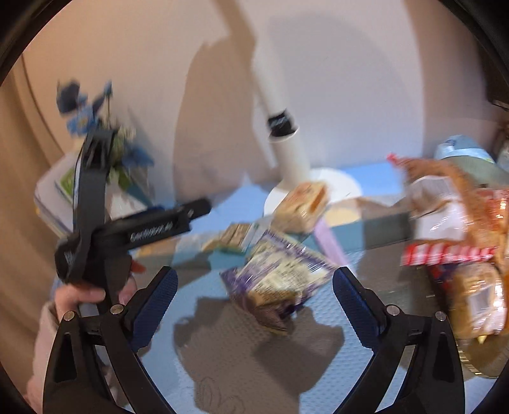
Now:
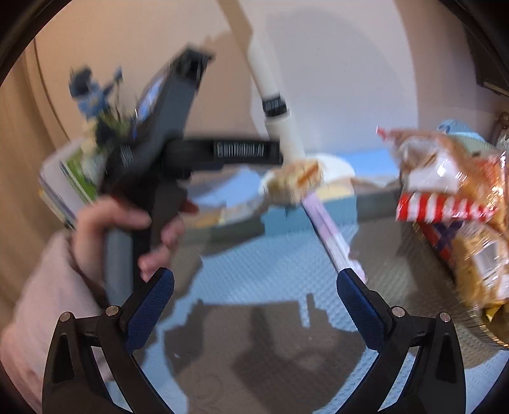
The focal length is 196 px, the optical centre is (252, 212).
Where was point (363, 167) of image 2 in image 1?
[370, 183]
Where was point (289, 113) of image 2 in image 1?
[297, 130]
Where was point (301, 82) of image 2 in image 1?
[306, 94]
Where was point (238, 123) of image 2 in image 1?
[239, 136]
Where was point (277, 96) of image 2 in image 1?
[283, 112]
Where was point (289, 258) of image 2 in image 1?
hidden
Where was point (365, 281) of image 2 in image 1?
hidden
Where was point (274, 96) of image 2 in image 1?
[280, 113]
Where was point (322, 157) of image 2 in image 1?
[328, 174]
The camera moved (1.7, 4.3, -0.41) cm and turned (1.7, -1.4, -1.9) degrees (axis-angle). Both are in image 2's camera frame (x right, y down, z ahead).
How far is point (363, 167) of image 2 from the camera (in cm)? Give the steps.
In image 1: (370, 183)
Lens distortion: too large to triangulate
Estimated depth ≈ 29.4 cm
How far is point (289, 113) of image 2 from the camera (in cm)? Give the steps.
In image 1: (297, 130)
Lens distortion: too large to triangulate
Estimated depth ≈ 27.0 cm
